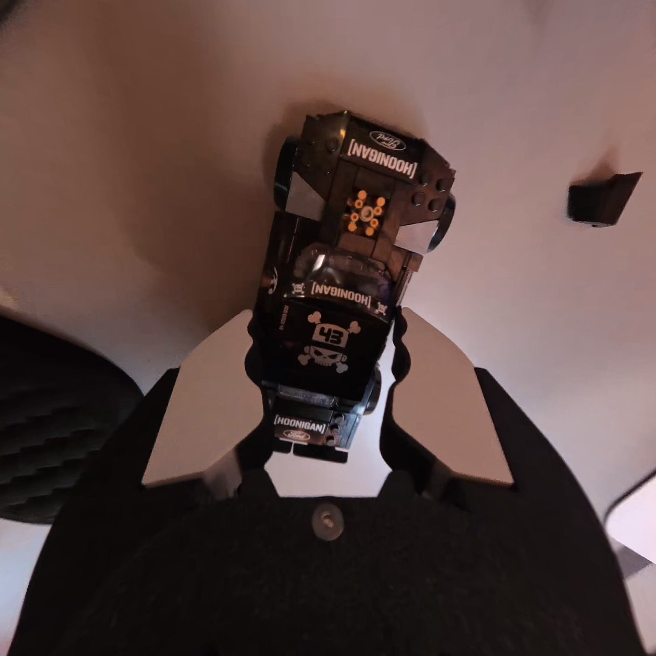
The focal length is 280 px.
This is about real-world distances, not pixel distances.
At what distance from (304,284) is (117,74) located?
0.399 ft

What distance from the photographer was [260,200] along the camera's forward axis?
13.9 cm

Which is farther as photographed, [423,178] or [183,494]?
[423,178]

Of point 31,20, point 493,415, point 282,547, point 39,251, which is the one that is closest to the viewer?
point 282,547

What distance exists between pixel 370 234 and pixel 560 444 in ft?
0.71

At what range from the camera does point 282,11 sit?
0.378 feet

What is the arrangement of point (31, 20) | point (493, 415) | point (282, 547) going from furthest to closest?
point (31, 20) → point (493, 415) → point (282, 547)

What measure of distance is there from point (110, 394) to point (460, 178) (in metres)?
0.22

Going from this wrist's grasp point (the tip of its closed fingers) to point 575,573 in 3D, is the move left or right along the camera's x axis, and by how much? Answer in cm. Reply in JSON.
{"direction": "right", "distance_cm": 4.2}

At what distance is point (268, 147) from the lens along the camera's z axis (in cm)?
13.1

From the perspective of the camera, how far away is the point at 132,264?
0.14m

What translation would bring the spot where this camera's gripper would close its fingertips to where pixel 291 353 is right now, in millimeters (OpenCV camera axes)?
(-16, 19, -22)

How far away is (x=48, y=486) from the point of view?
0.16 m

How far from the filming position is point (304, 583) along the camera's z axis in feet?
0.14

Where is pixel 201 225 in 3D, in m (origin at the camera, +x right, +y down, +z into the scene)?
(-0.065, -0.052, 0.141)

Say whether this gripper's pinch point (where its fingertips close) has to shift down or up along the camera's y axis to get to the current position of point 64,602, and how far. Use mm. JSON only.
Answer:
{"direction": "down", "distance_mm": 51}

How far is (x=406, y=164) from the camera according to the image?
0.359ft

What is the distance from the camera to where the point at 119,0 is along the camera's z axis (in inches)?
4.36

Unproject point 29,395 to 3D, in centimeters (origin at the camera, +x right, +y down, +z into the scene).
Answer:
(-15.5, 3.5, 14.3)

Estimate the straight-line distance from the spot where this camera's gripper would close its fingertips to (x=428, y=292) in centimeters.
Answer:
6.1

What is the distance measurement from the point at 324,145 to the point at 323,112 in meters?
0.04

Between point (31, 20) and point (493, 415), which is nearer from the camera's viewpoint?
point (493, 415)

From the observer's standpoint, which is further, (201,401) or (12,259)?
(12,259)

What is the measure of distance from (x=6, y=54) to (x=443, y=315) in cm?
23.4

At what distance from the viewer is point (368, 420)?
186mm

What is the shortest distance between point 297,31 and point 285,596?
183mm

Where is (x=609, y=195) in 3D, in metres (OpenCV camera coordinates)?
(0.136, -0.064, 0.133)
